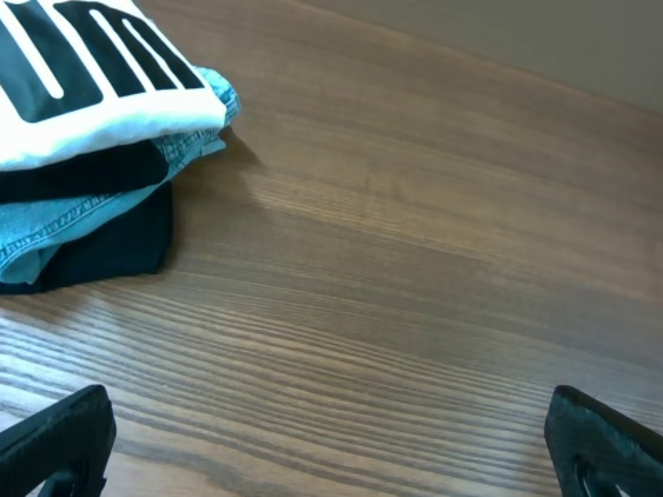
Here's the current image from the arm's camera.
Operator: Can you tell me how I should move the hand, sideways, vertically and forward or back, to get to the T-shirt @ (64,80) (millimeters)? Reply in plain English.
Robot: Along the gripper's own axes, the T-shirt @ (64,80) is offset from the fingertips by 169 mm left, 45 mm up and 226 mm forward.
